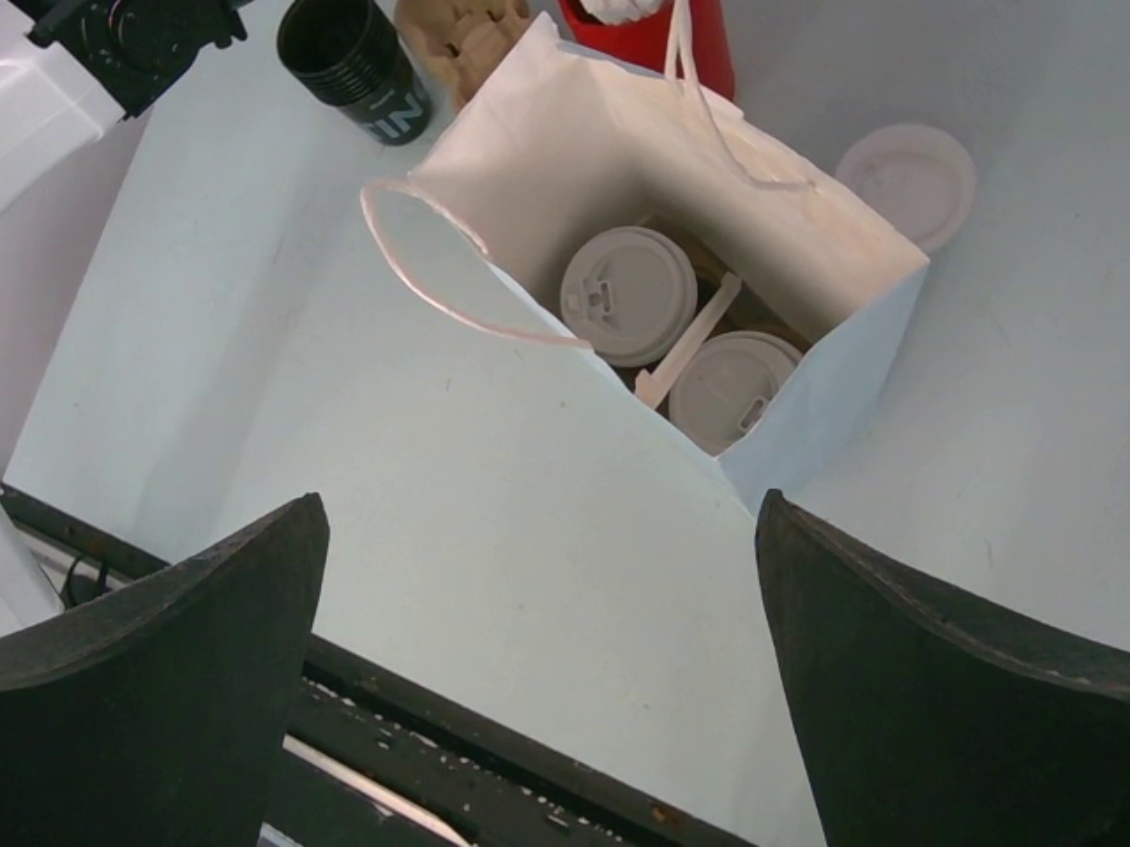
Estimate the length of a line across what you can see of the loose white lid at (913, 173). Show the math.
Physical size ≈ 9.2 cm
Edges: (868, 134), (966, 218)
Apparent size = sqrt((966 - 868)^2 + (218 - 134)^2) = 129 px
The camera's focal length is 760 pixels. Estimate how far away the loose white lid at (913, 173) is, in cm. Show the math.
Depth = focal length * physical size / apparent size = 760 * 9.2 / 129 = 54.2 cm
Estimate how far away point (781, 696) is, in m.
0.519
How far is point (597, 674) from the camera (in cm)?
56.2
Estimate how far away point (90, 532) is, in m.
0.751
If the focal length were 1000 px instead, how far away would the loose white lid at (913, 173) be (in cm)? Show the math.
Depth = focal length * physical size / apparent size = 1000 * 9.2 / 129 = 71.3 cm
